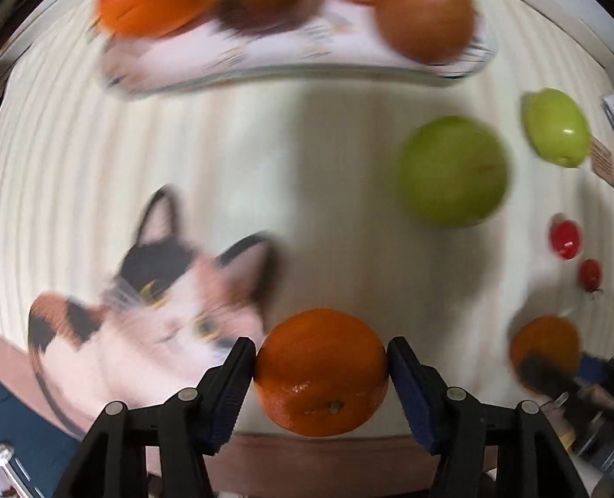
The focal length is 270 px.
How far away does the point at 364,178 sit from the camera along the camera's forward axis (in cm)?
13.7

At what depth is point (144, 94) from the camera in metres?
0.13

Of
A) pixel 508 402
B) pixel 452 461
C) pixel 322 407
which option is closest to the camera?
pixel 452 461

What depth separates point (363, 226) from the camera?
137 millimetres

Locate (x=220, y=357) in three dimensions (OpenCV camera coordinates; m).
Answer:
(-0.051, 0.062, 0.139)

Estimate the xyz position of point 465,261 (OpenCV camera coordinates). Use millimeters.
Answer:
(92, 6, 137)

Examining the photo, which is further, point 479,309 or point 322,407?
point 479,309

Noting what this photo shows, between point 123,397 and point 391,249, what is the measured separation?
0.694 feet

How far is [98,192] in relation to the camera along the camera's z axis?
140 mm

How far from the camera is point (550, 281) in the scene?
0.444 ft

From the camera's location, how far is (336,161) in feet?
0.45

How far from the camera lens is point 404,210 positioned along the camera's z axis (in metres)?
0.14

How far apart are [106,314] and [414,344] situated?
0.20 metres

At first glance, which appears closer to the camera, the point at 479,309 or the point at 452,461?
the point at 452,461

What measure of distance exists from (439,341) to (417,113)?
13.7 centimetres

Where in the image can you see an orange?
[320, 370]

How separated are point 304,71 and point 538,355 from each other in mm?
211

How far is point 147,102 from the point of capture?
0.14 metres
